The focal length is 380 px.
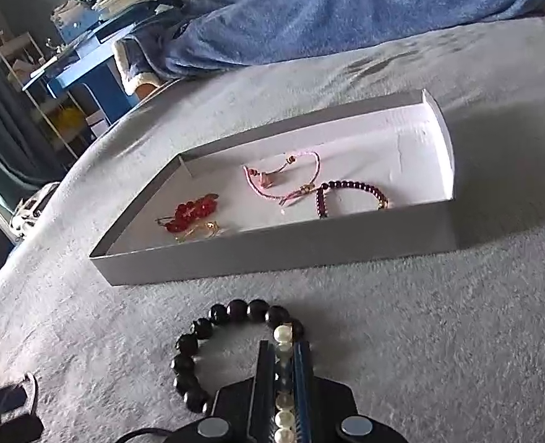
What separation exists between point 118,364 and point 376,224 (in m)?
0.200

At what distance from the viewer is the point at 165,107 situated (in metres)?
0.870

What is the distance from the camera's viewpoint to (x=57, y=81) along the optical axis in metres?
1.532

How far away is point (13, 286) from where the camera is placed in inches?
17.41

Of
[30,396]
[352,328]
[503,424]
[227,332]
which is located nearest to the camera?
[503,424]

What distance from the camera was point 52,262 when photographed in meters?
0.453

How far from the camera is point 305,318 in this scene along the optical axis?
8.42 inches

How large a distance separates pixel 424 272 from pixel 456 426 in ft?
0.307

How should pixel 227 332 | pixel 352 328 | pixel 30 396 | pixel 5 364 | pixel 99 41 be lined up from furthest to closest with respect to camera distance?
pixel 99 41
pixel 5 364
pixel 30 396
pixel 227 332
pixel 352 328

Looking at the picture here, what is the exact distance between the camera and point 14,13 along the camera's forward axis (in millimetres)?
1702

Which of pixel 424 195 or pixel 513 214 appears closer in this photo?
pixel 513 214

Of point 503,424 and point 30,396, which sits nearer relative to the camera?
point 503,424

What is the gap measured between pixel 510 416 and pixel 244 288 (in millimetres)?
182

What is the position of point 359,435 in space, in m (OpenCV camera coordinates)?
(0.019, 0.046, 0.072)

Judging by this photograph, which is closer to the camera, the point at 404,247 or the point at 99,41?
the point at 404,247

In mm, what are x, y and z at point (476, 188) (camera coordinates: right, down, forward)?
(143, -26, 242)

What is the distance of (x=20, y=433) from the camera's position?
14.5 cm

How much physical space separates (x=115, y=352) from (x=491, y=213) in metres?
0.283

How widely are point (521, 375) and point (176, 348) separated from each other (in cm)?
19.4

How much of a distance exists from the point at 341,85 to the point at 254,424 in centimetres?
52.0

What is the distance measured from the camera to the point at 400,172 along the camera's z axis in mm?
292

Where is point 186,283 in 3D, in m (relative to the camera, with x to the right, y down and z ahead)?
(-0.067, 0.047, 0.286)

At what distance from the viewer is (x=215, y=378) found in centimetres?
20.2
